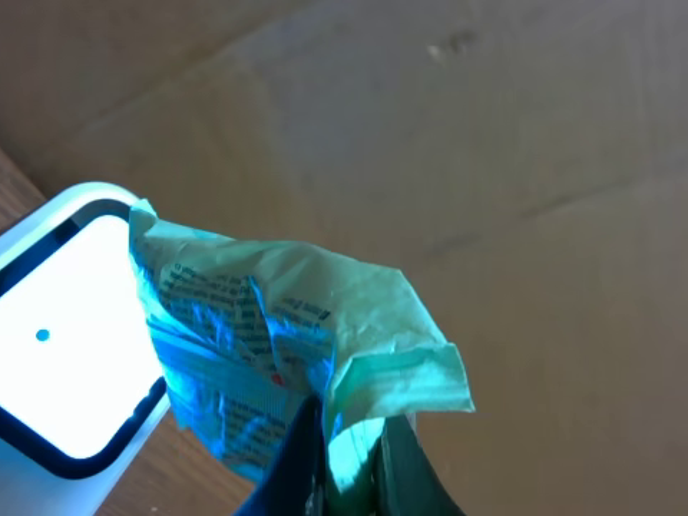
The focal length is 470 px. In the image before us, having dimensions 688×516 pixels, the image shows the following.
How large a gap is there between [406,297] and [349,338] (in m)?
0.01

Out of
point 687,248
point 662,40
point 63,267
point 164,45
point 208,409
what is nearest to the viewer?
point 208,409

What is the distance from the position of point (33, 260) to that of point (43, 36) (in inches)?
5.49

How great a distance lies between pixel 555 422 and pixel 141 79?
346 mm

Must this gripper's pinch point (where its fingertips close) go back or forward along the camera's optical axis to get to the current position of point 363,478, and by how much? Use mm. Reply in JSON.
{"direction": "back", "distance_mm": 21}

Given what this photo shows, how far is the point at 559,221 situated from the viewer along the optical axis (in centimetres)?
25.0

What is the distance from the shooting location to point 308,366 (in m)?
0.09

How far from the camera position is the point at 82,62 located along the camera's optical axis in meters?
0.23

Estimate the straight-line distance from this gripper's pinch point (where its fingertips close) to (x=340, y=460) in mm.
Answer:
22

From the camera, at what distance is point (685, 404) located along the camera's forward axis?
311mm

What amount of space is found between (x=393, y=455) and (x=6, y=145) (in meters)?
0.27

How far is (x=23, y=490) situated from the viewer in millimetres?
148

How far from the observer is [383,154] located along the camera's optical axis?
242 millimetres

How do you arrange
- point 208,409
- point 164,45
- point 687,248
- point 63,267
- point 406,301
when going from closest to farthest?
point 406,301 → point 208,409 → point 63,267 → point 164,45 → point 687,248

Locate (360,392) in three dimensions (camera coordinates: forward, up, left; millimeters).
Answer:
(77, -22, -3)

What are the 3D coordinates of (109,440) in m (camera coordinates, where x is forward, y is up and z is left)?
(0.165, -0.065, 0.083)

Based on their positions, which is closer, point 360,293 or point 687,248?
point 360,293

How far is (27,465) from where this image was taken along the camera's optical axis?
0.479 feet

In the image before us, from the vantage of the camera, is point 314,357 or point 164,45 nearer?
point 314,357

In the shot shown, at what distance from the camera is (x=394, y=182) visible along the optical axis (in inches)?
9.84

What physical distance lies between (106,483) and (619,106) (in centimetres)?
26.7

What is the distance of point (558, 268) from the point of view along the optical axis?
0.27 metres

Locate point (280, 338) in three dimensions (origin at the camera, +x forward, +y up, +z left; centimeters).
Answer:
(9.5, -1.6, 1.3)

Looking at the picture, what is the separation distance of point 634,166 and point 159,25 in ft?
0.80

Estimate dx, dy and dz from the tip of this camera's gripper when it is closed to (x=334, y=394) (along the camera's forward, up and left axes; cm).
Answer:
(-1.9, 1.2, 0.3)

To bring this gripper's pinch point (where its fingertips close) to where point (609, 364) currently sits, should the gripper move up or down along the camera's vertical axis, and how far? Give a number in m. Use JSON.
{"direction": "down", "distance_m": 0.035}

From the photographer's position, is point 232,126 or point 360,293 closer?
point 360,293
